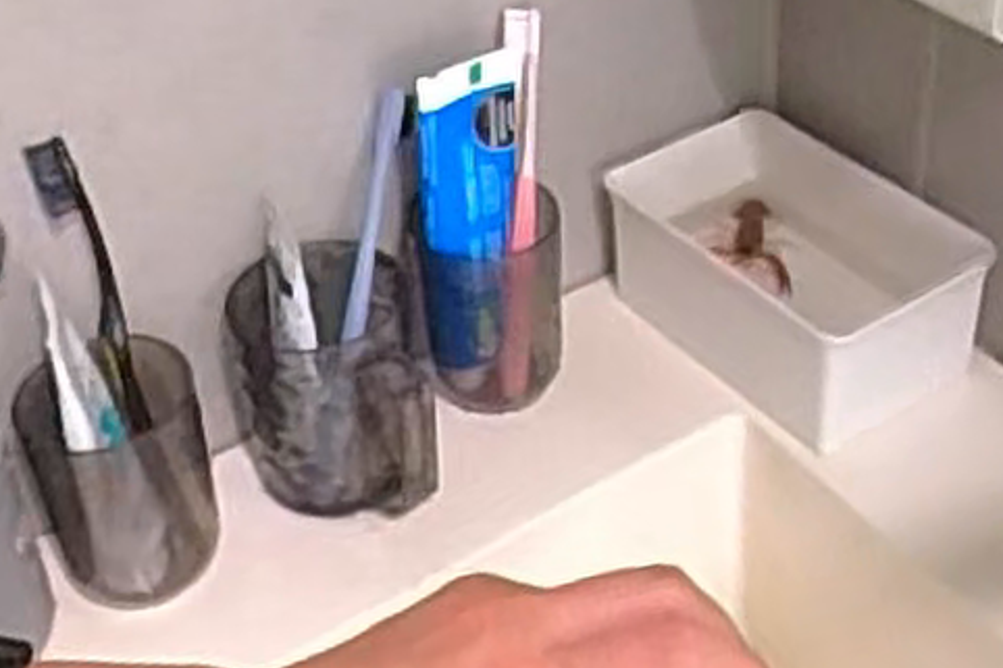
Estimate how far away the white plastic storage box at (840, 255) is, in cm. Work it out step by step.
Opposite edges: (606, 173), (961, 380)
True size ≈ 20.4 cm
Size in the image = √((961 - 606)² + (380 - 173)²) = 411 px
Focal length ≈ 1510 px
Depth = focal length × true size / size in the image = 1510 × 20.4 / 411 = 74.9 cm
